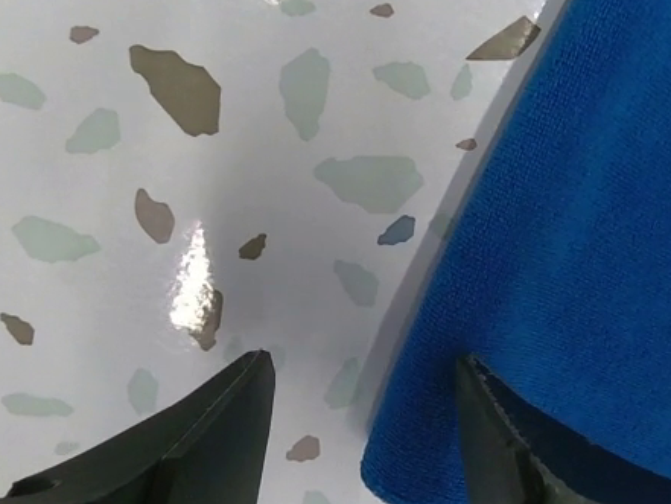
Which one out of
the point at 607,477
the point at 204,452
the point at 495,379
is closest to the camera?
the point at 607,477

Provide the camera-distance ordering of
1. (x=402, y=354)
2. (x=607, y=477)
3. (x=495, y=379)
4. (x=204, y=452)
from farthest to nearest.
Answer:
(x=402, y=354) > (x=495, y=379) > (x=204, y=452) > (x=607, y=477)

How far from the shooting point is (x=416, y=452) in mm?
166

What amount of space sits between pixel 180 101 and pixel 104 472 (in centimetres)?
9.3

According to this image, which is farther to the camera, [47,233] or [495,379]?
[47,233]

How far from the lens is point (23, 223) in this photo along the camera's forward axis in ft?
0.505

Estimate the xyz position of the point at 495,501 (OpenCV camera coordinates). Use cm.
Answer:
(2.5, 4.0, 9.1)

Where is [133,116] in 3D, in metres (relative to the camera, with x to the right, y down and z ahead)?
(-0.048, -0.032, 0.146)

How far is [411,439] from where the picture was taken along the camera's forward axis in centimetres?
16.5

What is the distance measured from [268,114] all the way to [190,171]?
2.4 centimetres

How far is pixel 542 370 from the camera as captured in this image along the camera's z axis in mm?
163

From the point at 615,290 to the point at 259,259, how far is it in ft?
0.321

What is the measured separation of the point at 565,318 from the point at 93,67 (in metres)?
0.134

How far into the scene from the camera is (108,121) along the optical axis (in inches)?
5.76

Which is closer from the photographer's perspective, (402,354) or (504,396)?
(504,396)

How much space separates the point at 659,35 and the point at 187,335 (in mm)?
144

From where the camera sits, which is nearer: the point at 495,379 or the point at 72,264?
the point at 495,379

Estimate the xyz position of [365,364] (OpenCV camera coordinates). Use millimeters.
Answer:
(9, 32, 171)

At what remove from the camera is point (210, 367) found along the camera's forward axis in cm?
16.9

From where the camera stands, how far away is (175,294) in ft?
0.530

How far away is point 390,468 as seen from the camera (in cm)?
16.7

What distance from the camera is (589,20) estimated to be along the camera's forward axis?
13.6 cm

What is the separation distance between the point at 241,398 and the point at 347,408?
65 millimetres
